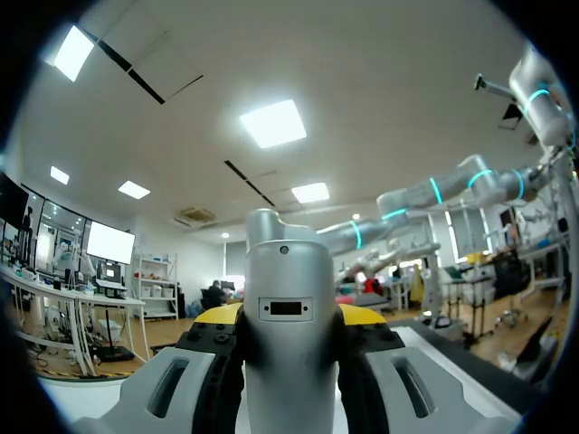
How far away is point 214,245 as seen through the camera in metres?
5.752

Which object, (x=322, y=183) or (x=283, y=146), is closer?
(x=283, y=146)

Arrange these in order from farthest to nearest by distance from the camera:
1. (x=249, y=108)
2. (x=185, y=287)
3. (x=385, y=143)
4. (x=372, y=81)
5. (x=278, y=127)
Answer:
(x=185, y=287)
(x=385, y=143)
(x=278, y=127)
(x=249, y=108)
(x=372, y=81)

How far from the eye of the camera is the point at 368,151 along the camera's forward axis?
2478mm

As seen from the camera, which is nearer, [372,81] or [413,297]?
[372,81]

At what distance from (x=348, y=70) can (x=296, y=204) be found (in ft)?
9.835

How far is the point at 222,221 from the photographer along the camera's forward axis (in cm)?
464.5

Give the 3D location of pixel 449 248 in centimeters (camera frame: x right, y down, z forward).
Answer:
(442.7, 70.9, 412.1)

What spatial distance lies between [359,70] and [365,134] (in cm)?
95.5

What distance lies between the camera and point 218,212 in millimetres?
4105

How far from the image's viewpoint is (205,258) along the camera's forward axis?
5.339m

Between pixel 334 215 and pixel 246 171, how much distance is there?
2471 millimetres

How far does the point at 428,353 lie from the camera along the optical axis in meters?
0.289

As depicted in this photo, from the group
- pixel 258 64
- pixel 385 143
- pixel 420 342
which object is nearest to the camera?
pixel 420 342

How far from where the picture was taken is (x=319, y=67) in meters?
1.301

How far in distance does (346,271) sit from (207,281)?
15.586ft

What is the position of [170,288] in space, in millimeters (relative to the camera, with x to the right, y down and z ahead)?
(-3124, 1662, 3929)

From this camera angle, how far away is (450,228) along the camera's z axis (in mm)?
4240

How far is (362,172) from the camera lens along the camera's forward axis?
2983 mm

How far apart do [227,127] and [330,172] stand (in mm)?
1755

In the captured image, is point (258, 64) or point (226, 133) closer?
point (258, 64)

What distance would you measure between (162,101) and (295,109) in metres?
1.433

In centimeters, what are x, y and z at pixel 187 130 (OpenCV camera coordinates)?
(-126.5, -110.7, 183.9)
